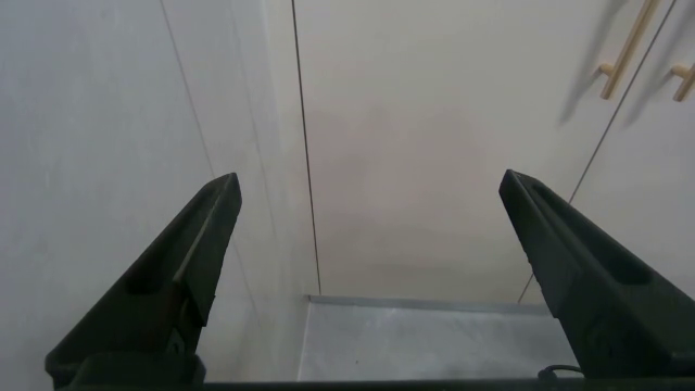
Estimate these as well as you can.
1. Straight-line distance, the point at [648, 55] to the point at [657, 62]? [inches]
That's roughly 0.5 in.
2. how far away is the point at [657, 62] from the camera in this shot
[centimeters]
36.2 cm, roughly.
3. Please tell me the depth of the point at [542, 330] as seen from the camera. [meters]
The point at [542, 330] sits about 0.824 m away.
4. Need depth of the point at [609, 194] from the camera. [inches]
Close to 18.4 in.
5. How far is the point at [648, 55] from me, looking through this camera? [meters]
It's about 0.359 m away.
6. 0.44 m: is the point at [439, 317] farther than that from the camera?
yes
